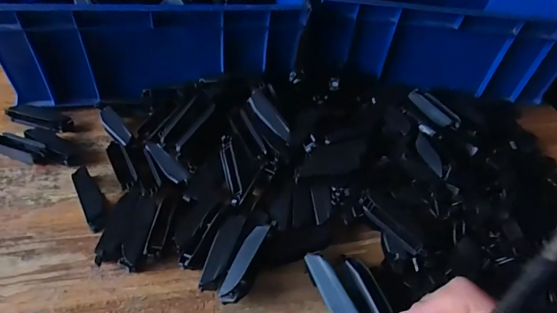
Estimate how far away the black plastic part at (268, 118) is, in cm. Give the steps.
Edge pixels: (251, 94), (288, 138)
Real span ~ 6.3 cm
Span in pixels = sqrt((288 - 251)**2 + (138 - 94)**2) = 57 px
Focal length ~ 390 px
Distance = focal length * real span / span in pixels = 390 * 6.3 / 57 = 43.1 cm
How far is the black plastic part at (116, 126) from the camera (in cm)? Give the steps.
Edge pixels: (101, 110), (128, 143)
Real span ~ 4.7 cm
Span in pixels = sqrt((128 - 101)**2 + (143 - 110)**2) = 43 px
Distance = focal length * real span / span in pixels = 390 * 4.7 / 43 = 42.6 cm
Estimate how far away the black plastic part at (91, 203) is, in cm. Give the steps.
Edge pixels: (80, 166), (102, 229)
Real span ~ 6.2 cm
Span in pixels = sqrt((102 - 80)**2 + (229 - 166)**2) = 67 px
Distance = focal length * real span / span in pixels = 390 * 6.2 / 67 = 36.1 cm
